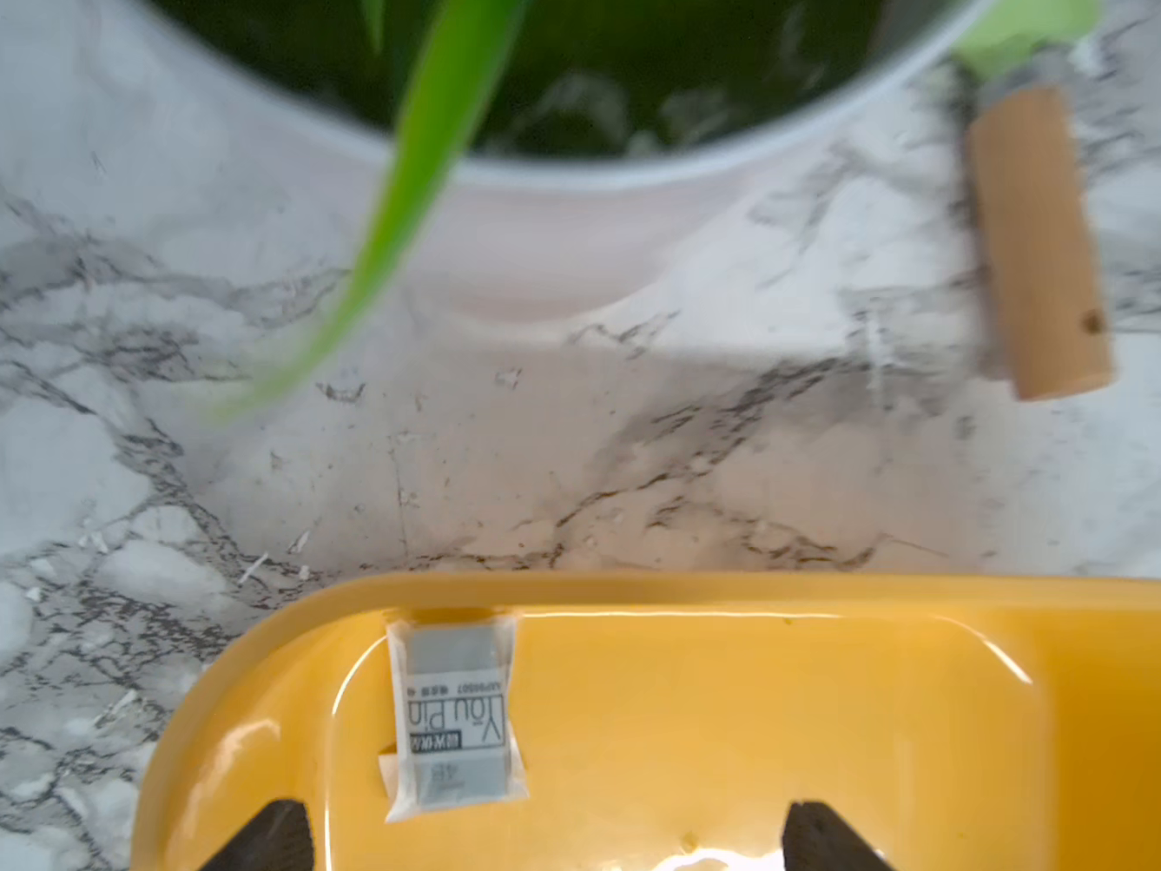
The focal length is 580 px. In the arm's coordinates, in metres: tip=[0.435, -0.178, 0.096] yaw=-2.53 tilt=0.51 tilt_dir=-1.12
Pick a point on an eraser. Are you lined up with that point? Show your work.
Eraser: pixel (456, 717)
Where the gripper would land: (518, 692)
Gap right in the picture ~ -0.018 m
Gap up in the picture ~ -0.005 m
Picture right, in the arm's axes = (cos(yaw), sin(yaw)) = (cos(-2.53), sin(-2.53)) = (-0.819, -0.574)
Picture up, in the arm's axes = (-sin(yaw), cos(yaw)) = (0.574, -0.819)
Move = gap right * picture right + gap up * picture up = -0.018 * (-0.819, -0.574) + (-0.005) * (0.574, -0.819) = (0.012, 0.014) m
Goal = tip + move = (0.435, -0.178) + (0.012, 0.014) = (0.447, -0.164) m
Distance to move = sqrt(0.012**2 + 0.014**2) = 0.018 m
Lined up (within 0.02 m)? 0.018 < 0.02, so yes
